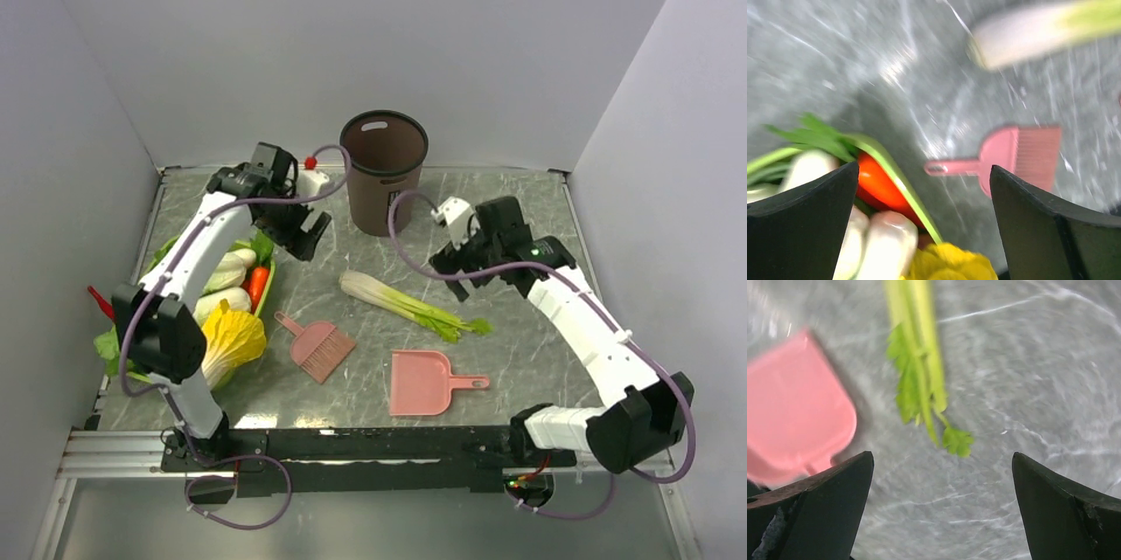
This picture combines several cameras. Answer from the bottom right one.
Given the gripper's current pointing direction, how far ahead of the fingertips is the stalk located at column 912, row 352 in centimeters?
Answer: 13.8 cm
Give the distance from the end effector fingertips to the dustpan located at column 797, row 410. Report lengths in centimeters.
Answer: 21.5 cm
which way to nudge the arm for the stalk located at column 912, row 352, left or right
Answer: Left
